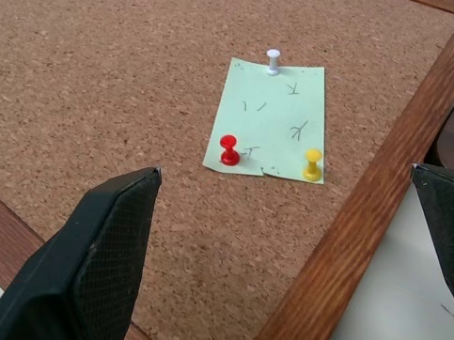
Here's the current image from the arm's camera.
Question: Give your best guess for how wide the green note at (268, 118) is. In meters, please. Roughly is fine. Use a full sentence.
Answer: The true width of the green note at (268, 118) is 0.05 m.

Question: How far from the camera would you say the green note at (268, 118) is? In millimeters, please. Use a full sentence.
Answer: Measured from the camera, the green note at (268, 118) is 174 mm away.

